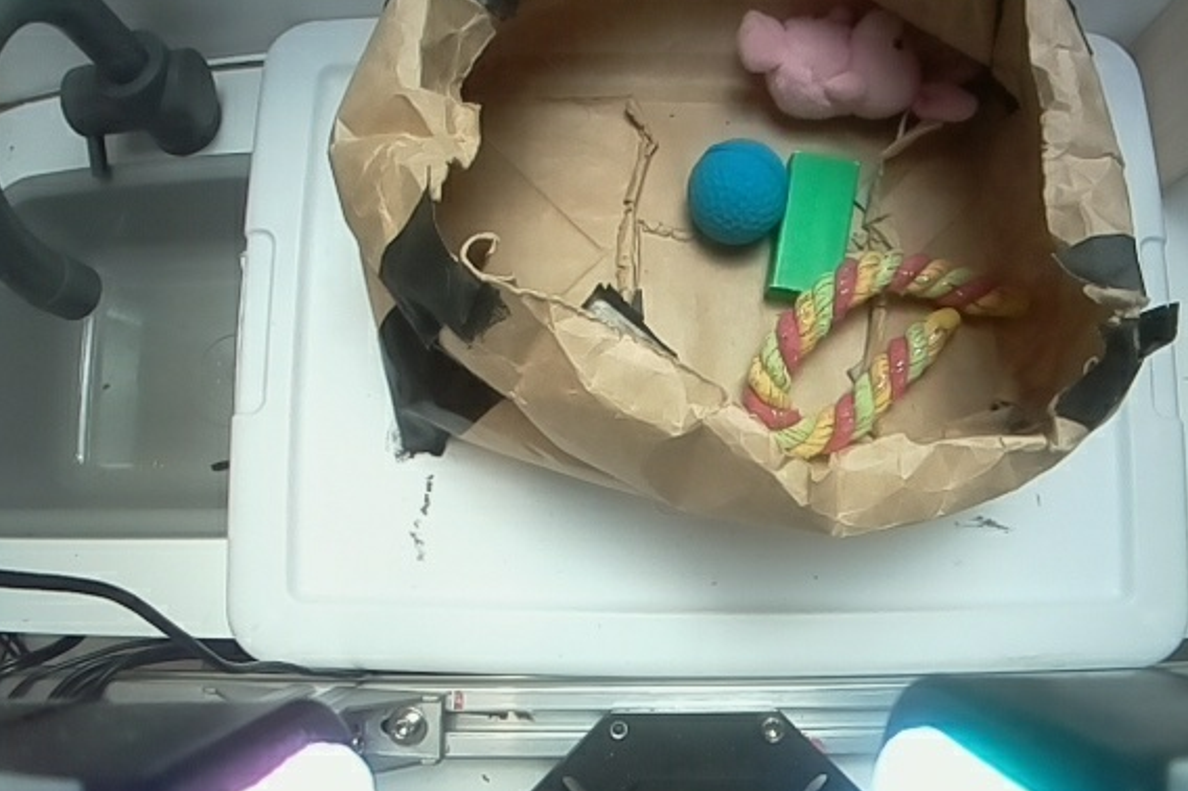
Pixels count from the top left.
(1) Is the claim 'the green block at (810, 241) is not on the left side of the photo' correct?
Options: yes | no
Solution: yes
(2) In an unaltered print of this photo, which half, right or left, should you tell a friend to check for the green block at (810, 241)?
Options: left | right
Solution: right
